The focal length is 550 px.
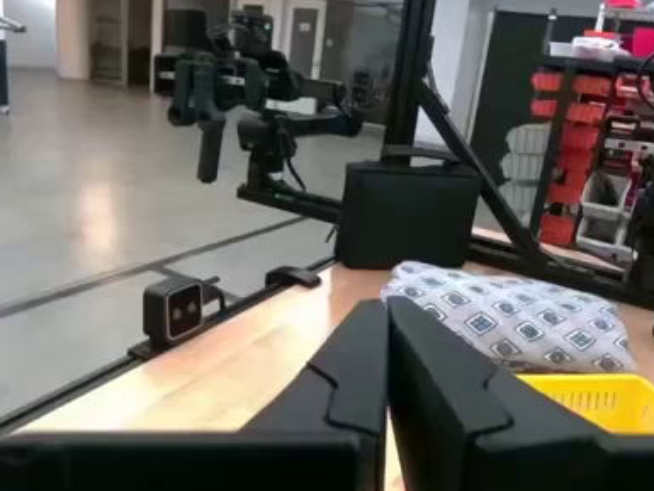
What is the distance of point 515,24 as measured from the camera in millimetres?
3458

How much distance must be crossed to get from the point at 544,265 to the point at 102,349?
1555mm

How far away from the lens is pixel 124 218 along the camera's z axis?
3.008 metres

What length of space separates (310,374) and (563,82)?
265.7cm

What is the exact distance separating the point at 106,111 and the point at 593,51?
4455 mm

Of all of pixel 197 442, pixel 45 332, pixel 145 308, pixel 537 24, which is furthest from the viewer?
pixel 537 24

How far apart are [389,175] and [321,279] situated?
156mm

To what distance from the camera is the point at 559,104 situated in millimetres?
2425

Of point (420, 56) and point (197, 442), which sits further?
point (420, 56)

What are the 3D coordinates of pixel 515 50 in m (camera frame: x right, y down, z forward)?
(1.206, -1.253, 3.464)

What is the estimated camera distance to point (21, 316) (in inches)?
77.76

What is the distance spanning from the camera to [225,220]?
3.179 m

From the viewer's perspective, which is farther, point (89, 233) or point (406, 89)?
point (89, 233)

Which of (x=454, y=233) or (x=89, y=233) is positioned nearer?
(x=454, y=233)

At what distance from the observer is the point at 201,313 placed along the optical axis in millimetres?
506

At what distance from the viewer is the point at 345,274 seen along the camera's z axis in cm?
69.4

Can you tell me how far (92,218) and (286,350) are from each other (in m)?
2.751

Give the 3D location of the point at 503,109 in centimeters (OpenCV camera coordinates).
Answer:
(113.5, -87.7, 350.1)

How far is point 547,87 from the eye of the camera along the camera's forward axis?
8.130 ft

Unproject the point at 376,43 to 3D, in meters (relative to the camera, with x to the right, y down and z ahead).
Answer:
(0.426, -1.762, 4.719)

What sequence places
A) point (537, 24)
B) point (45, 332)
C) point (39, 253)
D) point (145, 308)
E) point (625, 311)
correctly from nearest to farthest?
point (145, 308) → point (625, 311) → point (45, 332) → point (39, 253) → point (537, 24)

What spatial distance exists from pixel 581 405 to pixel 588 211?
2206 millimetres

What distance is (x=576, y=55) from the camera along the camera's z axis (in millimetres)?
2331
